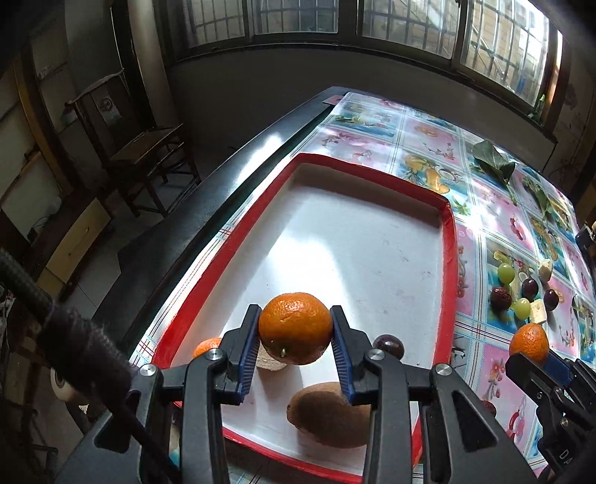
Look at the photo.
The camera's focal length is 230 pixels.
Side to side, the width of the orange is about 3.4 cm.
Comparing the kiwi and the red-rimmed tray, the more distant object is the red-rimmed tray.
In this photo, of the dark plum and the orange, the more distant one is the dark plum.
